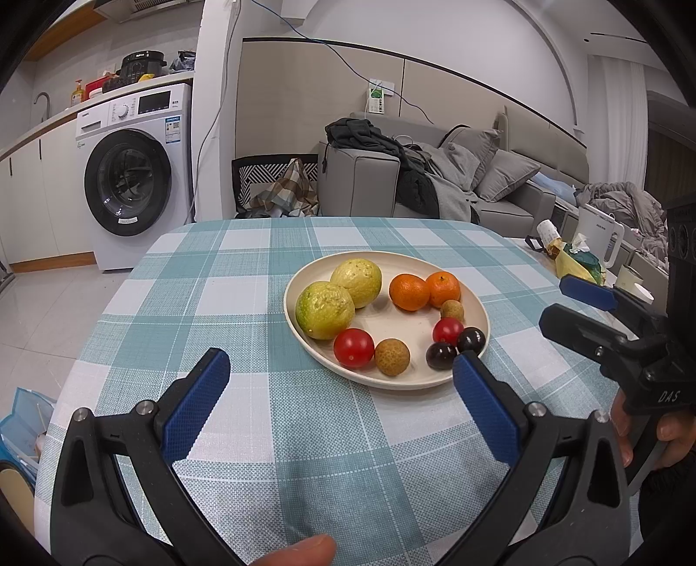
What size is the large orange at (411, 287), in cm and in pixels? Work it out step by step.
Real size ≈ 3.5 cm
Opposite edges: (401, 307), (417, 276)
Size in pixels = √((417 − 401)² + (307 − 276)²) = 35 px
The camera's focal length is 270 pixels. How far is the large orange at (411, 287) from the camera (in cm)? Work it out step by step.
Depth = focal length × real size / size in pixels = 270 × 3.5 / 35 = 27.0 cm
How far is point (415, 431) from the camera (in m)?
0.156
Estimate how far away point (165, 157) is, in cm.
80.8
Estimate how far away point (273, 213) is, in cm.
145.1
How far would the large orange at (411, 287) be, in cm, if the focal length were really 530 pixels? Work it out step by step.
Depth = focal length × real size / size in pixels = 530 × 3.5 / 35 = 53.0 cm
